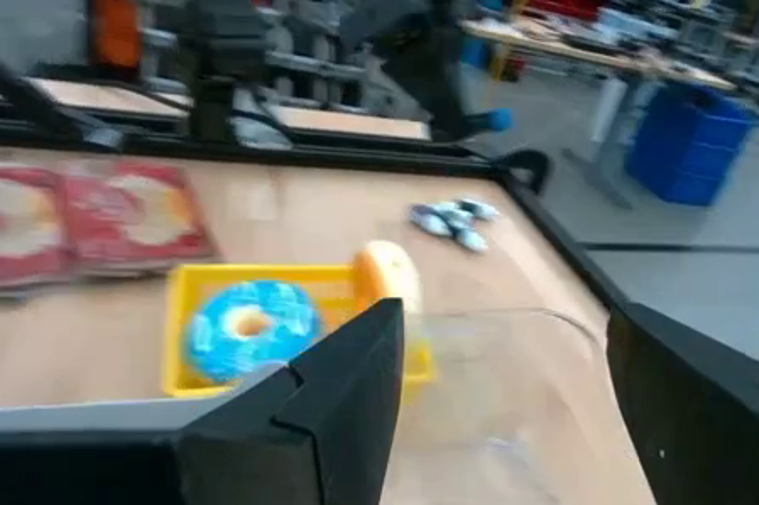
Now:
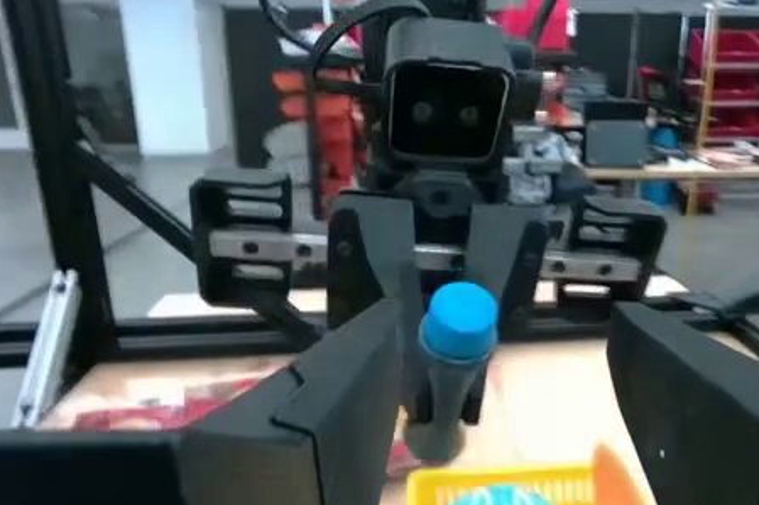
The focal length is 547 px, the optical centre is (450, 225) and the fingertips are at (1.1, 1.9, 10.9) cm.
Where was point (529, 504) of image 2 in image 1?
[293, 298]
